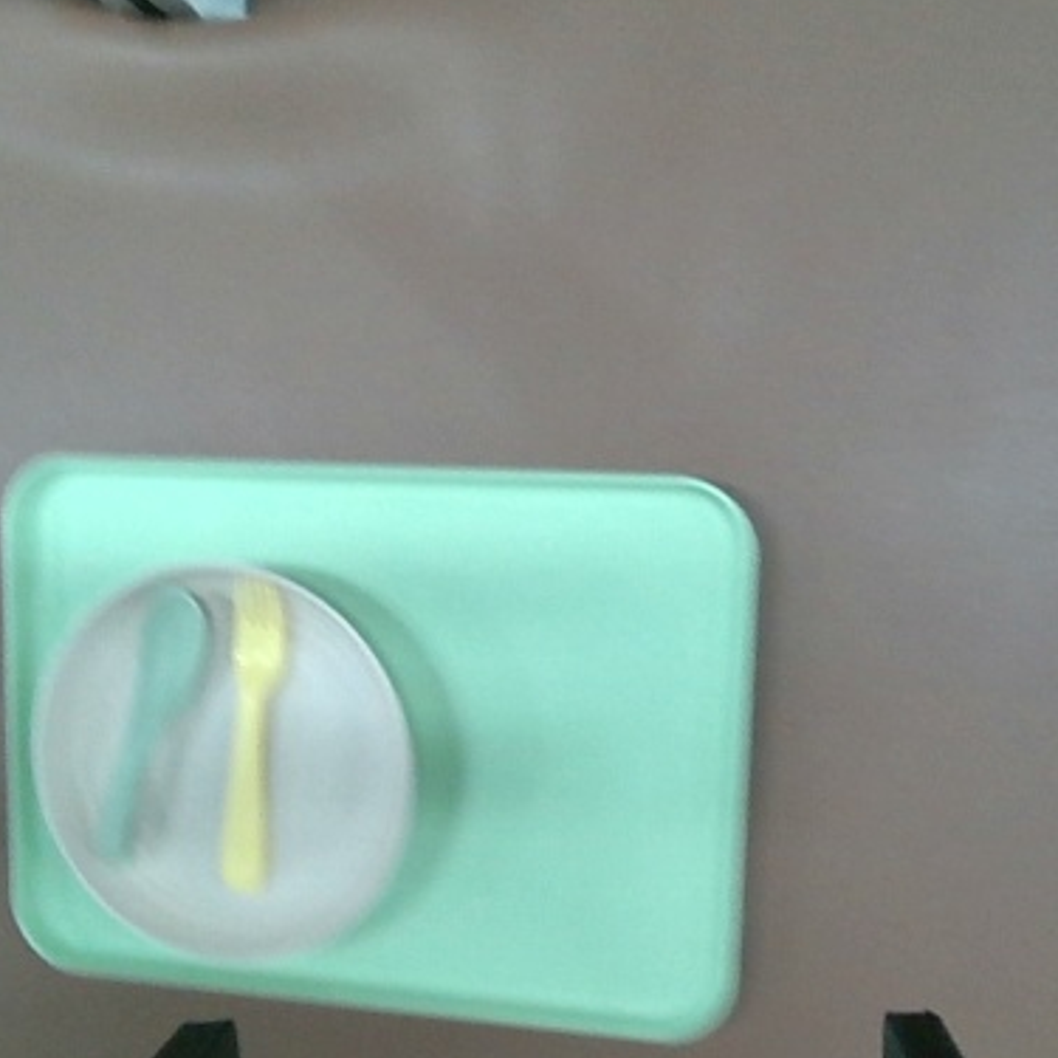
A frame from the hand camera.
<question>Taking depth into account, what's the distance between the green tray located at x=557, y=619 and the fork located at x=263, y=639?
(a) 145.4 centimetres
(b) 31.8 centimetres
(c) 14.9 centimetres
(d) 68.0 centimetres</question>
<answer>c</answer>
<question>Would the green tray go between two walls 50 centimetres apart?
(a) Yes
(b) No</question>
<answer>a</answer>
